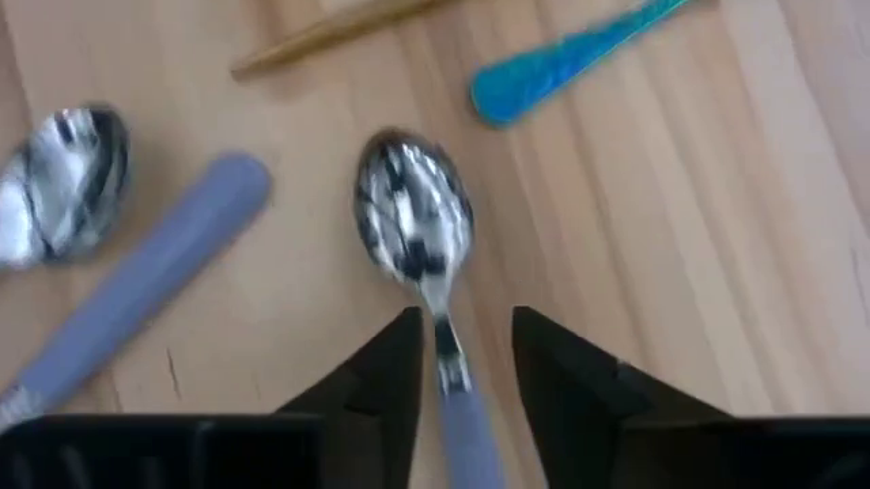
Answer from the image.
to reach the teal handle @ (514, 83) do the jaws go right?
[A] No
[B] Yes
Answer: B
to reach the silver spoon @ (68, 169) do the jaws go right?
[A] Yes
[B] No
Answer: B
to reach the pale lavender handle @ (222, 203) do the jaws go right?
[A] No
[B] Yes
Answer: A
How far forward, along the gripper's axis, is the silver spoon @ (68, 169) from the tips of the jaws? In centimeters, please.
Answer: 1.9 centimeters
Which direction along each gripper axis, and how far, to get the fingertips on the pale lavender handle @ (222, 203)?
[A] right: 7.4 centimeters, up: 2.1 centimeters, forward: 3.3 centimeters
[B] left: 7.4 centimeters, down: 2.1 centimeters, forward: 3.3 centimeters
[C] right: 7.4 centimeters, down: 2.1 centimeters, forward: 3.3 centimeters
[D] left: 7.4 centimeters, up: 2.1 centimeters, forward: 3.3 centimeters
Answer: D
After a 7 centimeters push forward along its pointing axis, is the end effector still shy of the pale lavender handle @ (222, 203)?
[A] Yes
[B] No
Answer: B
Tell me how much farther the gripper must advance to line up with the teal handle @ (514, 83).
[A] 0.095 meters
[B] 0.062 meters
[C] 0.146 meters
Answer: B
